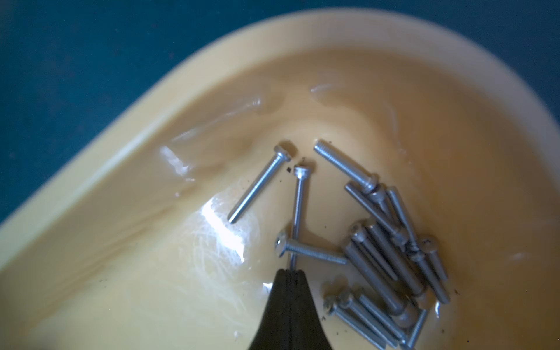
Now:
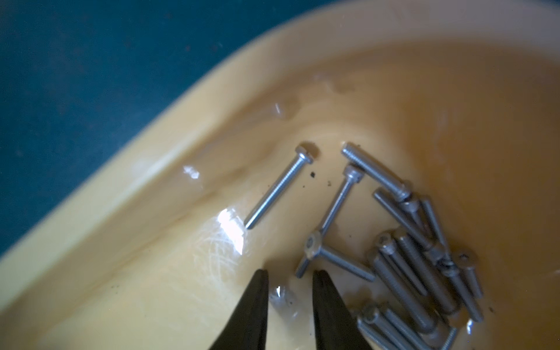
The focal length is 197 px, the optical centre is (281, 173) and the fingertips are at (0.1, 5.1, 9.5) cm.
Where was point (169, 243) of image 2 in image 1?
[154, 237]
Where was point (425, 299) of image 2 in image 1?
[396, 284]
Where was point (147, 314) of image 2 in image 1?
[133, 308]
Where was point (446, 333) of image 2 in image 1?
[416, 315]
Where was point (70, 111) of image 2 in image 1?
[61, 114]
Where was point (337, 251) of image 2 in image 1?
[309, 243]
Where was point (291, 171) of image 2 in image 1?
[270, 168]
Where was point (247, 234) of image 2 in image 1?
[230, 228]
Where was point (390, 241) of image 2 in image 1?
[361, 230]
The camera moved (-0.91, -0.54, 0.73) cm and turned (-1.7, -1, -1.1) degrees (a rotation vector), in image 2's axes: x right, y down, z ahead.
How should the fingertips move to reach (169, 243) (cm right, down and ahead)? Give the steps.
Same point in image 1: (154, 237)
Lens distortion: small
Corrected for the turn = (154, 237) rotated by (1.7, 1, 1.1) degrees = (159, 228)
Parallax in y = 228 − 243 = -15 px
Pixels from centre = 228 − 173 = 55 px
Depth = (focal length × move down − pixels from centre × move ahead) / parallax = (197 × (-0.54) − 55 × 0.73) / (-15) = (-106.38 − 40.15) / (-15) = -146.53 / (-15) = 9.8 cm
Right of the camera ≈ -5.6 cm
Down from the camera ≈ 3.3 cm
From the fingertips = (right, down, depth) − fingertips = (-5.6, 3.3, 9.8) − (0.1, 5.1, 9.5) = (-5.7, -1.8, 0.3) cm
Would the fingertips close on that exact spot? no
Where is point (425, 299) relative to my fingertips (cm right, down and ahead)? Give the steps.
Same point in image 1: (396, 284)
Lens distortion: small
Corrected for the turn = (396, 284) rotated by (1.7, 1, 1.1) degrees = (397, 280)
Parallax in x = 397 − 425 = -28 px
Pixels from centre = 397 − 281 = 116 px
Depth = (focal length × move right − pixels from centre × move ahead) / parallax = (197 × (-0.91) − 116 × 0.73) / (-28) = (-179.27 − 84.68) / (-28) = -263.95 / (-28) = 9.4 cm
Right of the camera ≈ 6.9 cm
Down from the camera ≈ 5.7 cm
From the fingertips = (right, down, depth) − fingertips = (6.9, 5.7, 9.4) − (0.1, 5.1, 9.5) = (6.8, 0.6, -0.1) cm
Would the fingertips close on that exact spot? no
